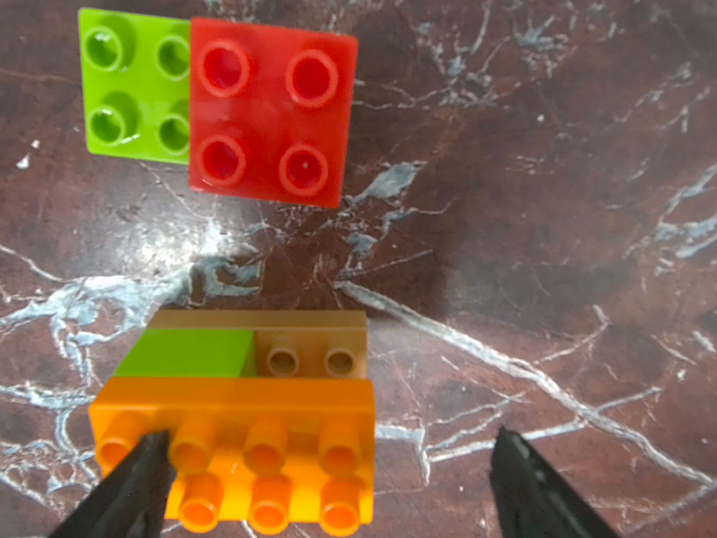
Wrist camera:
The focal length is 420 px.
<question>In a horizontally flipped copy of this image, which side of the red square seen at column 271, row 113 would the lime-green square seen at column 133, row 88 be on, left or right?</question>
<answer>right</answer>
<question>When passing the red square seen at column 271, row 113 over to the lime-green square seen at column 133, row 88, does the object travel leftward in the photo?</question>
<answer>yes</answer>
